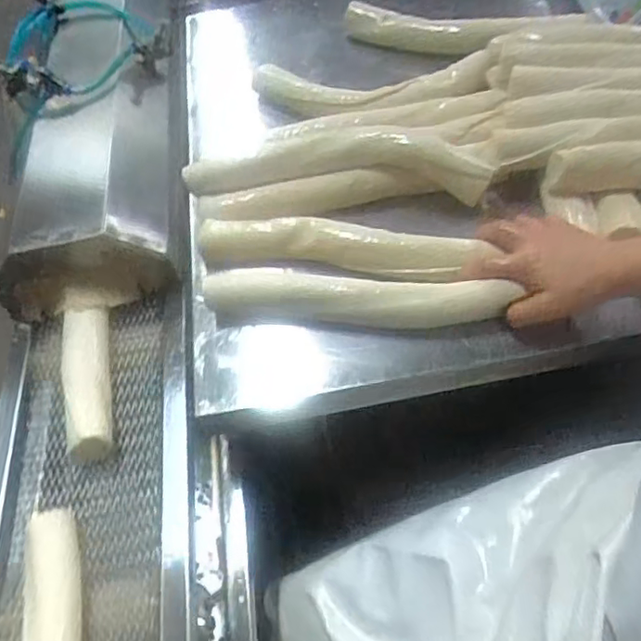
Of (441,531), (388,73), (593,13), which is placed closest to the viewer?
(441,531)

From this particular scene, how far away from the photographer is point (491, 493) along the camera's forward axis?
1.991 feet

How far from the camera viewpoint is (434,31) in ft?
2.831

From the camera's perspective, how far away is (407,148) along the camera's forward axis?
69.8 cm

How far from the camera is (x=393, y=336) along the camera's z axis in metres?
0.627

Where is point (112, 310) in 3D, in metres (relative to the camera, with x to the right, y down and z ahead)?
(-0.241, -0.011, 0.702)

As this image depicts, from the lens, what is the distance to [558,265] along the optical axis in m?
0.569

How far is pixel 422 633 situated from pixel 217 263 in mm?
455

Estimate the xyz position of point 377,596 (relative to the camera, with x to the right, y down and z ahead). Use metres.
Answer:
(0.058, 0.283, 0.602)

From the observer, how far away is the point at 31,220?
4.098 feet

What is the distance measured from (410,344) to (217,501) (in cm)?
29.7

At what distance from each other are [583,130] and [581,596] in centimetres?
48.5

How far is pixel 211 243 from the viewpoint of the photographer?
0.710 meters

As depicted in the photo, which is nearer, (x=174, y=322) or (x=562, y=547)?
(x=562, y=547)

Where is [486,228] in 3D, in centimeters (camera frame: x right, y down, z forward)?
(17.5, -9.6, 63.8)

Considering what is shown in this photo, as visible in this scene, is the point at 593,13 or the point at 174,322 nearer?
the point at 174,322

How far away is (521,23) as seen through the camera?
31.81 inches

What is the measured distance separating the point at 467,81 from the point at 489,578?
1.954 ft

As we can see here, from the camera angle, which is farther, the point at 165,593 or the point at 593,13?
the point at 593,13

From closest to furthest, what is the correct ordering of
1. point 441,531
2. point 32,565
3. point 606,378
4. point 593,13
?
point 32,565
point 441,531
point 606,378
point 593,13

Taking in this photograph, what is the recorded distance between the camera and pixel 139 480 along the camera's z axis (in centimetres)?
59.3

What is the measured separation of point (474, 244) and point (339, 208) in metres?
0.188

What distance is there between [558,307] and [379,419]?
25.0cm
